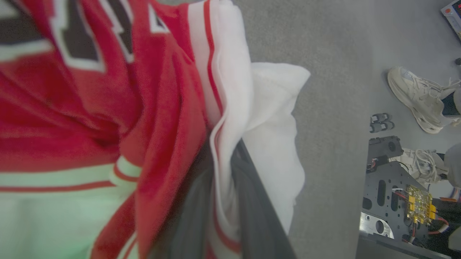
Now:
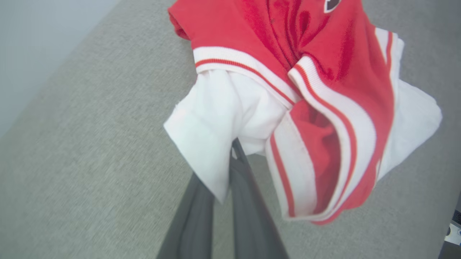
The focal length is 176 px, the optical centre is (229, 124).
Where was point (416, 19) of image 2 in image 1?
[321, 18]
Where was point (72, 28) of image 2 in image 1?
out of view
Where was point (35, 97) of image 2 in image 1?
out of view
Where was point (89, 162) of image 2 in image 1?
out of view
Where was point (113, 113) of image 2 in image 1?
out of view
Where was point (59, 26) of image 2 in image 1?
out of view
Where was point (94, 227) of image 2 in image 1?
out of view
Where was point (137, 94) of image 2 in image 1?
out of view
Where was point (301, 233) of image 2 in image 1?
out of view
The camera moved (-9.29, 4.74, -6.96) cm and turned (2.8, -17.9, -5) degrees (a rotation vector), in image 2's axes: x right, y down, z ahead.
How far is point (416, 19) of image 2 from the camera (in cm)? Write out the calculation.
In image 1: (321, 18)
Lens distortion: too large to triangulate
Depth: about 21.6 cm
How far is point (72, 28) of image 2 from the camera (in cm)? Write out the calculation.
In image 1: out of view, so can't triangulate
Depth: about 34.7 cm
